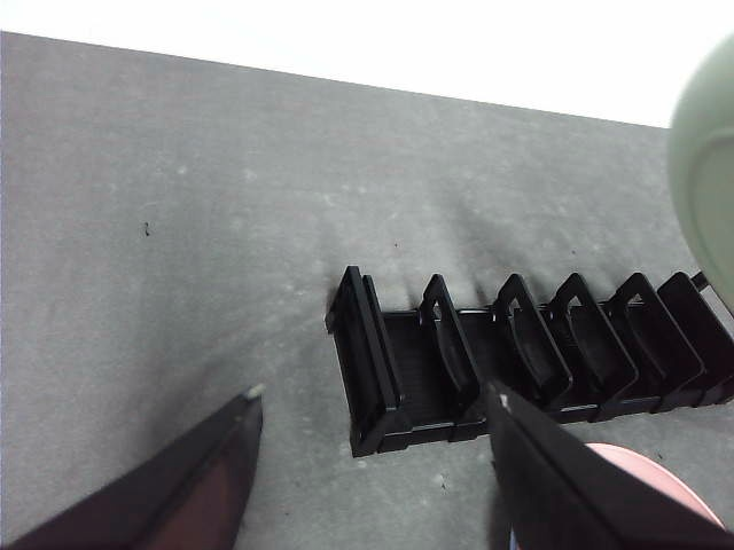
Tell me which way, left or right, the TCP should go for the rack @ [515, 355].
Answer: right
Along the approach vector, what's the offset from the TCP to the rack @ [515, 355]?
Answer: approximately 12.1 inches
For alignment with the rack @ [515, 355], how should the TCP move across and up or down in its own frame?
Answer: right by 4.9 inches, then down by 6.3 inches
